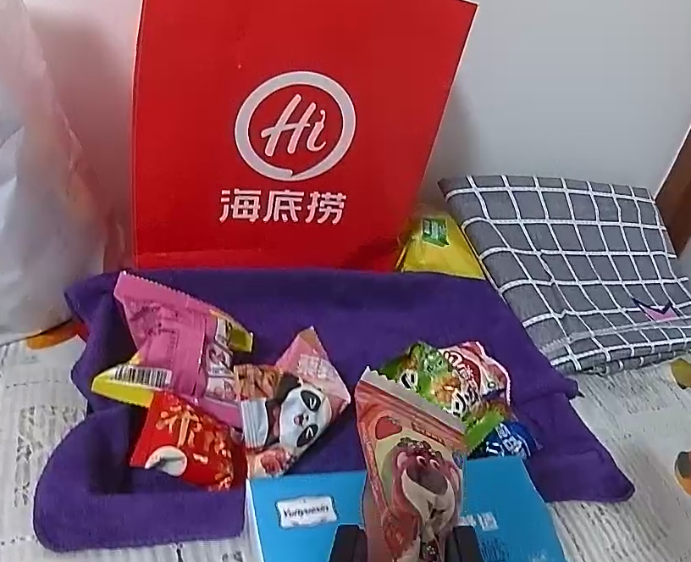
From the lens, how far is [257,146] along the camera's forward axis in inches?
14.06

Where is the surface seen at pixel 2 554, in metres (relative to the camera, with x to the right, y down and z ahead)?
(-0.195, 0.132, 0.212)

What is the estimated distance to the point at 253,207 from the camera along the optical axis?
38.8cm

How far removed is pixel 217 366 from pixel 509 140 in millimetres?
410

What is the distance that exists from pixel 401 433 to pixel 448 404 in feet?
0.65

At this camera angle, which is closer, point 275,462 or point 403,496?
point 403,496

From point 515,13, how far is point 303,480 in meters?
0.47

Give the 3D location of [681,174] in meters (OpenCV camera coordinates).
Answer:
(0.466, -0.182, 0.630)

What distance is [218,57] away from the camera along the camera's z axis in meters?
0.31

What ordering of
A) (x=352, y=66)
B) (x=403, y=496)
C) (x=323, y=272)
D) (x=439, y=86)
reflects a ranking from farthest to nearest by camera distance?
(x=323, y=272)
(x=439, y=86)
(x=352, y=66)
(x=403, y=496)

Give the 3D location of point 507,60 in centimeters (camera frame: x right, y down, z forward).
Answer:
(15.6, -23.6, 49.0)

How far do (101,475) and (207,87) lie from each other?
0.24 m

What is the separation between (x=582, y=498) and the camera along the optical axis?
0.32 metres

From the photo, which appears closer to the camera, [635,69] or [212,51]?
[212,51]

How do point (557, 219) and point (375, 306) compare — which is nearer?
point (375, 306)

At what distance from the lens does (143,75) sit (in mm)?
302

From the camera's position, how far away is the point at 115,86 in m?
0.39

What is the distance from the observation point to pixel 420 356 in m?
0.31

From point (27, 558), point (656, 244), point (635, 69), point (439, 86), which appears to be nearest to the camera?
point (27, 558)

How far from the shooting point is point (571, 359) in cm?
41.2

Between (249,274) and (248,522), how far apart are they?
0.22m

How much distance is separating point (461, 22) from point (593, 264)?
321mm

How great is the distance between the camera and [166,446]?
25.4cm
